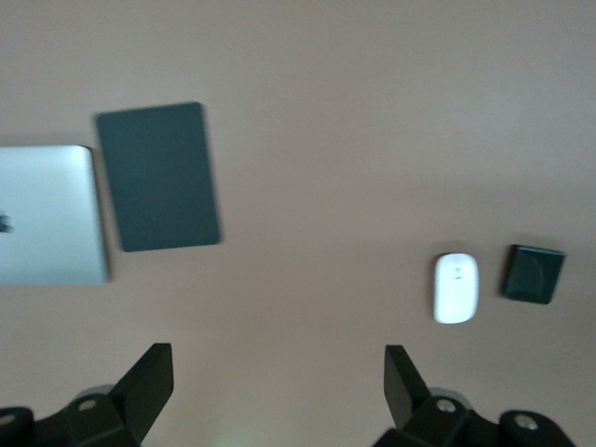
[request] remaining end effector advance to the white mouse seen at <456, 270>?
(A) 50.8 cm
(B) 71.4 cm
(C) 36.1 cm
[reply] (C)
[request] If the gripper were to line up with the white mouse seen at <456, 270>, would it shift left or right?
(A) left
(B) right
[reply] (B)
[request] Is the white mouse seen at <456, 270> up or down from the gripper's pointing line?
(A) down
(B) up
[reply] (A)
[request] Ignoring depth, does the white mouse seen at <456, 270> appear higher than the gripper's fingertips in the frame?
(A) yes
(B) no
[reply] (A)
